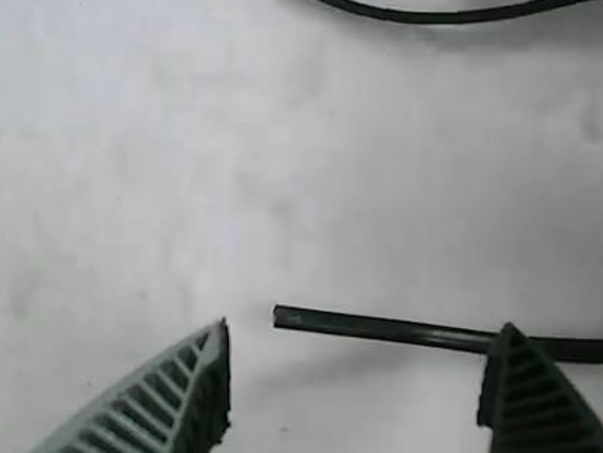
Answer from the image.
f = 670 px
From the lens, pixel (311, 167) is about 0.178 metres away.
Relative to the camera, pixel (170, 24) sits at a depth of 0.206 metres.
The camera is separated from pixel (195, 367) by 0.111 metres.
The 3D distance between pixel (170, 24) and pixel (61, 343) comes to 0.101 metres.
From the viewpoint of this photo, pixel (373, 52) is 0.183 metres away.
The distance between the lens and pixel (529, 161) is 0.163 metres.
